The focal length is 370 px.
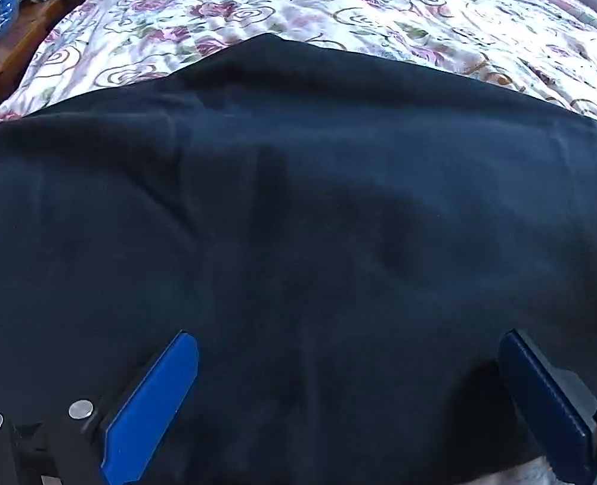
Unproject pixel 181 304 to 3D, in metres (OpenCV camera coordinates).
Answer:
(-0.044, 0.023, 0.133)

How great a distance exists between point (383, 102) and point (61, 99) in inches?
10.52

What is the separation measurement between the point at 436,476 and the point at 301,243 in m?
0.101

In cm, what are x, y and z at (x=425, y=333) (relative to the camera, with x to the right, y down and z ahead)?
(4.4, 3.2, 12.1)

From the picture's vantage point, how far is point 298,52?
22.1 centimetres

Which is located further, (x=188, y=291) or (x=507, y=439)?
(x=188, y=291)

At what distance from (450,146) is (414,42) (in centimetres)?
20.7

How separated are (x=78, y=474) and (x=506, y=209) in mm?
190

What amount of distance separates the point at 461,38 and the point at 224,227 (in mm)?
368

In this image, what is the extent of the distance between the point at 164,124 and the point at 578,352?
0.232m

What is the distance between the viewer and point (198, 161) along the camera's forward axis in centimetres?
17.2

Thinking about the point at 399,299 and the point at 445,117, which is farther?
the point at 445,117

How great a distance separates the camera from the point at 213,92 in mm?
216

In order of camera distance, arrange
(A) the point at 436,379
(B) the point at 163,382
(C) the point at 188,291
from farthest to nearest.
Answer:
(C) the point at 188,291, (A) the point at 436,379, (B) the point at 163,382

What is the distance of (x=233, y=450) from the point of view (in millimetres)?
97

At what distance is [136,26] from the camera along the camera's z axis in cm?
35.7

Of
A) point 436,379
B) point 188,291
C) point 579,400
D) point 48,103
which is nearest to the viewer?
point 579,400

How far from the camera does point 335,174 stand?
0.557 feet

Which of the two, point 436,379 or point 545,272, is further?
point 545,272

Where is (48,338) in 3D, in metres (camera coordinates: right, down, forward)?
(-0.102, 0.039, 0.120)

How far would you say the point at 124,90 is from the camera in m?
0.215

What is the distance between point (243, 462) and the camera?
94mm

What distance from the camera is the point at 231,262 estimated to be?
0.472ft
